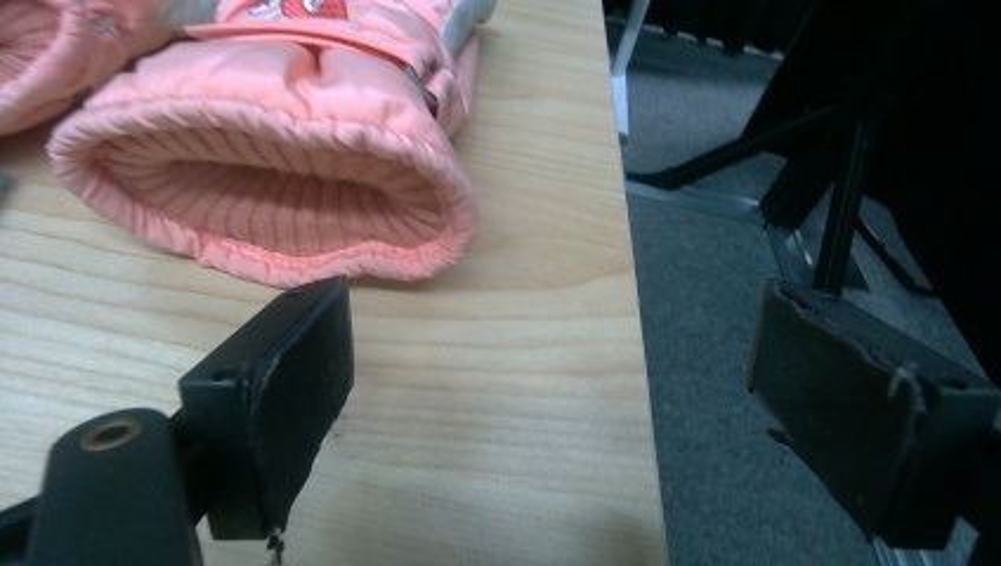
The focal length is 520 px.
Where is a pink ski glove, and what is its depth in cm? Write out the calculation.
Pixel: (272, 152)
Endpoints: (48, 143), (449, 143)
Size in pixels = 449 - 48 = 401 px
Actual size ≈ 8.9 cm
Depth = focal length · actual size / size in pixels = 520 · 8.9 / 401 = 11.5 cm
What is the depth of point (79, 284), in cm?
13.4
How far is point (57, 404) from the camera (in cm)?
11.3
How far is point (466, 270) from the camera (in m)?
0.16
